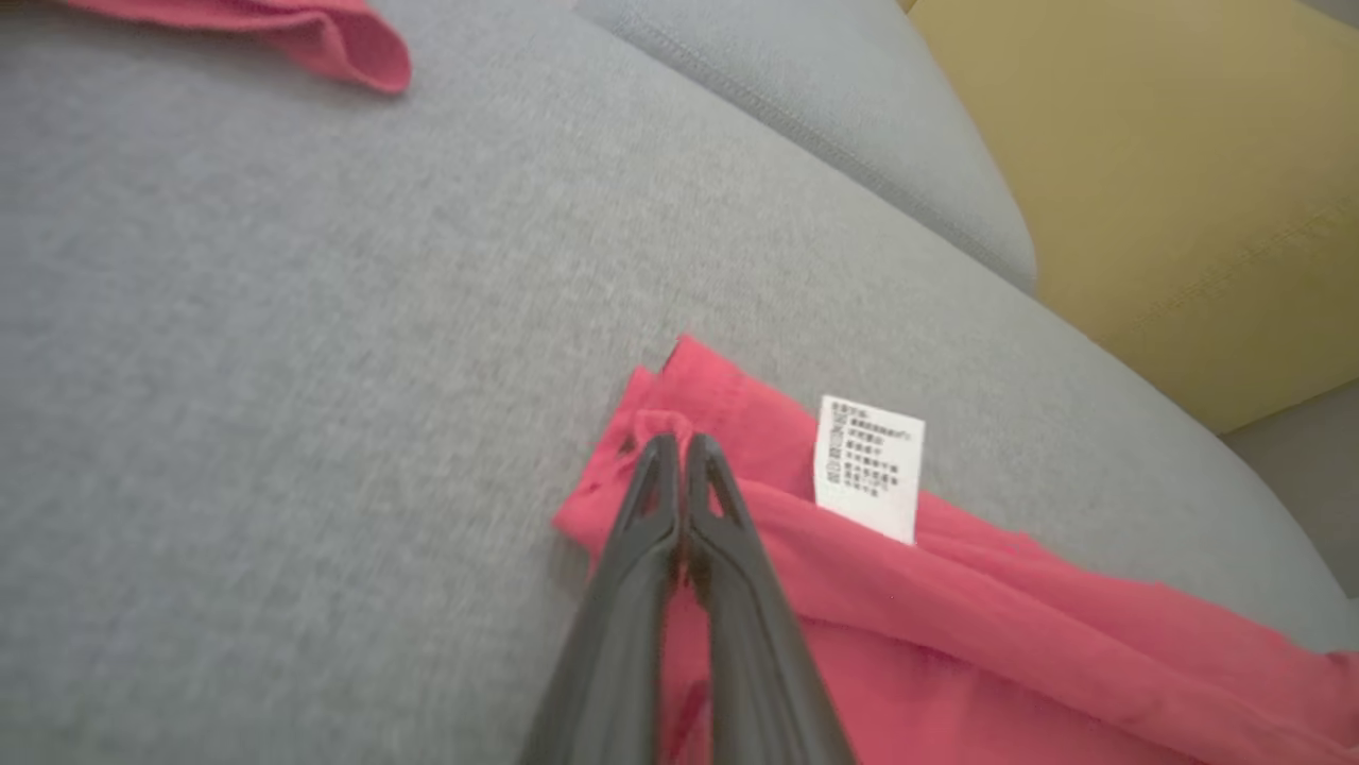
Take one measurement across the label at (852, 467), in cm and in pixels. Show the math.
Physical size ≈ 2.7 cm
Edges: (813, 464), (919, 474)
Apparent size = √((919 - 813)² + (474 - 464)²) = 106 px
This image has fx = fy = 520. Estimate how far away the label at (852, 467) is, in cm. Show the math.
Distance = focal length × physical size / apparent size = 520 × 2.7 / 106 = 13.2 cm
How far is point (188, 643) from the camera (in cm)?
7.4
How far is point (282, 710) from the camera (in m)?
0.076
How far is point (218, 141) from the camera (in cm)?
11.6
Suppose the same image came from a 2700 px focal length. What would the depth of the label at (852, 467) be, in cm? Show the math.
Distance = focal length × physical size / apparent size = 2700 × 2.7 / 106 = 68.8 cm
